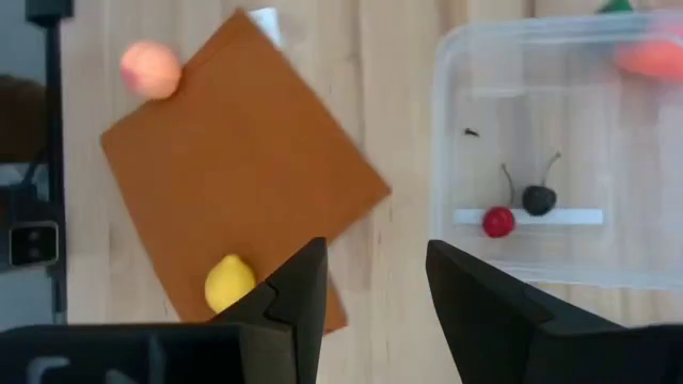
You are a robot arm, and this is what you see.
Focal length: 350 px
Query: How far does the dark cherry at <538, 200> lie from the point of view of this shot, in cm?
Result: 26.4 cm.
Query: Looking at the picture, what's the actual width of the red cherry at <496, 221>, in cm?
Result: 2.4 cm.
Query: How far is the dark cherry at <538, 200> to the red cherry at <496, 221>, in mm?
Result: 35 mm.
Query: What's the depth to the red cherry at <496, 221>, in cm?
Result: 27.1 cm.
